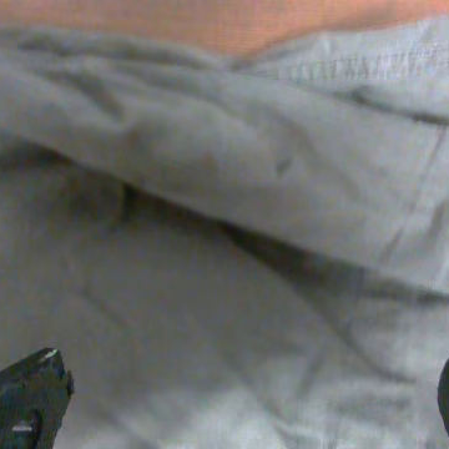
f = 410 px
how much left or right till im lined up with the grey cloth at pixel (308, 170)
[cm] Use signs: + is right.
2.4
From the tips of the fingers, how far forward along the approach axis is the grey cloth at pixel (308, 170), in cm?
10.3
